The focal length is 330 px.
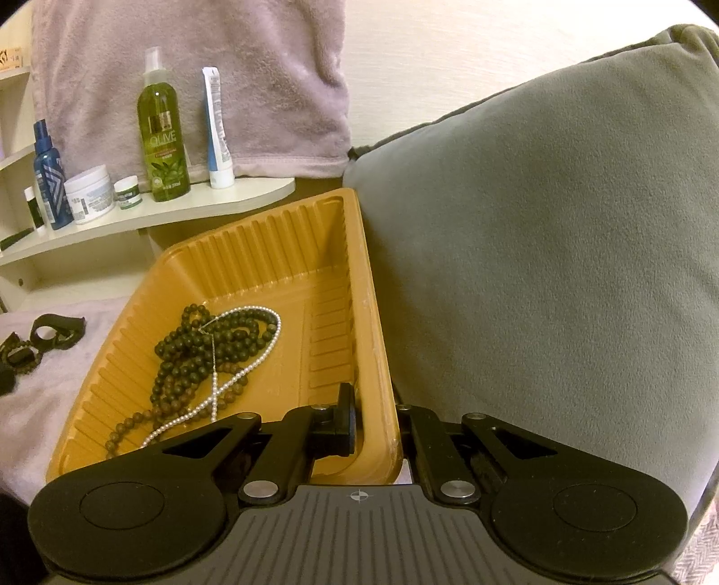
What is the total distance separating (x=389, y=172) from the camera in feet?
0.77

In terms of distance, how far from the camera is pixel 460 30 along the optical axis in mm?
293

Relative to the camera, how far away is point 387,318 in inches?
8.55

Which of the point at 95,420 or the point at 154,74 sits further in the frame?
the point at 154,74

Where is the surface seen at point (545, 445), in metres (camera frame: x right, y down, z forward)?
(0.044, 0.032, 0.068)

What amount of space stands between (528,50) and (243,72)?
1.188ft

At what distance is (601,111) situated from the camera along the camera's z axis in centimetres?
10.3

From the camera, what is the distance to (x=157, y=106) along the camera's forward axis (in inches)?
9.58

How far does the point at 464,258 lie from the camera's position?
0.17 metres

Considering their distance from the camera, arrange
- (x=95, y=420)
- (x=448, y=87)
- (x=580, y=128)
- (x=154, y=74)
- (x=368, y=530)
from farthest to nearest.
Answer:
(x=448, y=87), (x=154, y=74), (x=95, y=420), (x=580, y=128), (x=368, y=530)

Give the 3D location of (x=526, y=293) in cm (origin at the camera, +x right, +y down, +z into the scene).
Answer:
(7.4, -0.8, 13.9)

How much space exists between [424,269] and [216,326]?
179 mm

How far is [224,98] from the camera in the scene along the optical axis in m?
0.28

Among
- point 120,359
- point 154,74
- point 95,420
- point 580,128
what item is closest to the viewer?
point 580,128

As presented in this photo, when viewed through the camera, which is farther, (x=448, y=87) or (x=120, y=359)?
(x=448, y=87)

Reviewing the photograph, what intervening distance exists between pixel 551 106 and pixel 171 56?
35.9 cm

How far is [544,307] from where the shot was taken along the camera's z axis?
13.2 cm

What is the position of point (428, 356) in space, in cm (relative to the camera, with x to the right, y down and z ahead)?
(3.7, 2.6, 18.9)

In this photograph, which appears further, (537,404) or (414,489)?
(537,404)

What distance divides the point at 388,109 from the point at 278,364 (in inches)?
12.82

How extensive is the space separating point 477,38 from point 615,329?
0.40 metres

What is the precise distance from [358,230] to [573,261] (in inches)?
5.28

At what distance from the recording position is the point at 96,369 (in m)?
0.16
